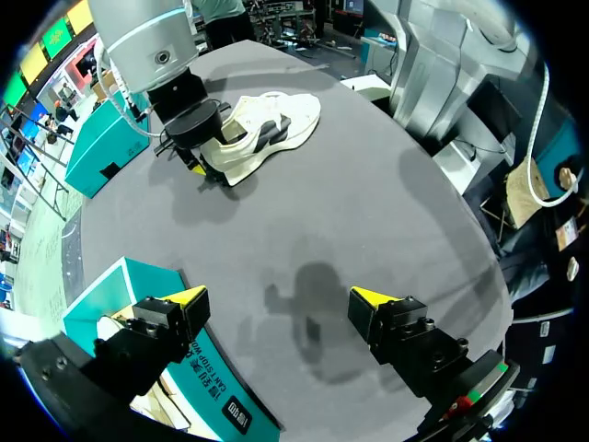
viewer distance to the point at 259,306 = 11 inches
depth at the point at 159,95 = 7 inches
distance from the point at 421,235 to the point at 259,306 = 13 inches
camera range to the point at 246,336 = 11 inches
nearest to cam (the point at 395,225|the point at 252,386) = The point at 252,386
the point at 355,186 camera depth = 14 inches
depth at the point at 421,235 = 12 inches
